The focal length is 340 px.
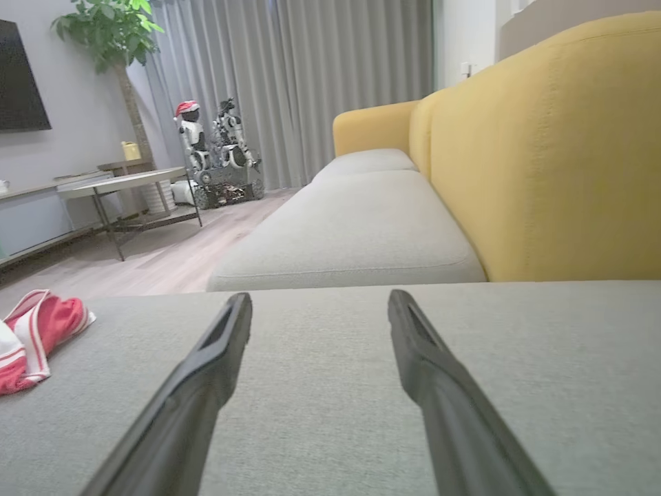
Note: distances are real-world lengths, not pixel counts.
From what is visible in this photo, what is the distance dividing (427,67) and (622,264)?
337.9cm

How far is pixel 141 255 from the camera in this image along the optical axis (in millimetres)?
2078

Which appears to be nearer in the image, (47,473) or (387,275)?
(47,473)

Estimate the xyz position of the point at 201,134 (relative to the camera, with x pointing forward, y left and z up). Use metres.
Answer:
(3.600, 1.358, 1.186)

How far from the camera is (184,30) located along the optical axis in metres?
3.564

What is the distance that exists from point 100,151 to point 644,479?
3721 millimetres

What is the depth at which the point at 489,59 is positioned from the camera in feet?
5.545

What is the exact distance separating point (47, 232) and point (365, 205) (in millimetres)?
2250

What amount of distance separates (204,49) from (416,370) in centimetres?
430.0

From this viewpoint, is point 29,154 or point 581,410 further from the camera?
point 29,154

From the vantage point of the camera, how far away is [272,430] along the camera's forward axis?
235 millimetres

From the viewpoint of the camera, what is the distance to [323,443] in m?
0.220

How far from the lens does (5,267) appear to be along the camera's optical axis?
2.185 meters

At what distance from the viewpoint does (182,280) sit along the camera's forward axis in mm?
1598

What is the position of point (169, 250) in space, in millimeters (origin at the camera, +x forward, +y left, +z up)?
(2088, 1009, -15)

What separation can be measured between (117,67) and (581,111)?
3.712 m

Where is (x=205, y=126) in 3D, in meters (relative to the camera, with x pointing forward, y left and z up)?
(3.821, 1.392, 1.348)

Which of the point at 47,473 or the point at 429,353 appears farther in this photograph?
the point at 47,473

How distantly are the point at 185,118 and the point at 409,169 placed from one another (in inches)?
110.01

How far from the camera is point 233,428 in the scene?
24.0 cm

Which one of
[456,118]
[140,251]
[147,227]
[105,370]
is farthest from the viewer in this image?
[147,227]

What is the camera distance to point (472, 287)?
43.1cm

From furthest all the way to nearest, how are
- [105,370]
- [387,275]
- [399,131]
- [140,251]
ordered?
[399,131]
[140,251]
[387,275]
[105,370]
